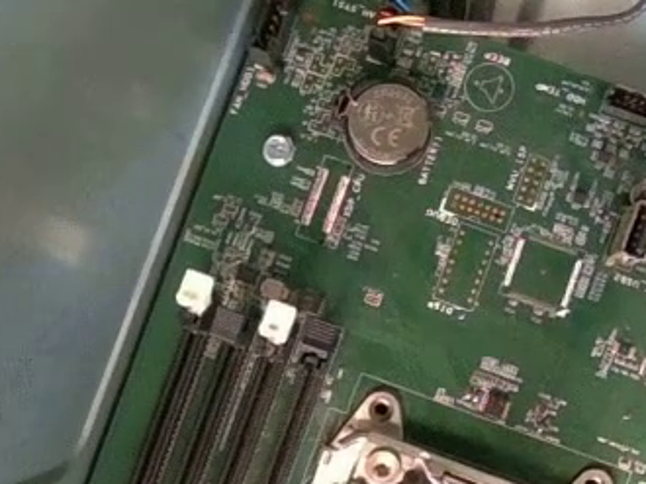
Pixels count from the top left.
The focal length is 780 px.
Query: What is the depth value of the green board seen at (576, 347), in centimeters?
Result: Roughly 18.6 centimeters.
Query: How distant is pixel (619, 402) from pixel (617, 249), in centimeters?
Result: Roughly 3.8 centimeters.
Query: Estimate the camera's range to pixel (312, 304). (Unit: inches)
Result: About 7.6 inches.
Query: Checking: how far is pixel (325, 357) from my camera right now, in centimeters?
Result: Pixel (325, 357) sits about 17.5 centimeters away.
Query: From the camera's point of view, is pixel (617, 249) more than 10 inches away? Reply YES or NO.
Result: NO
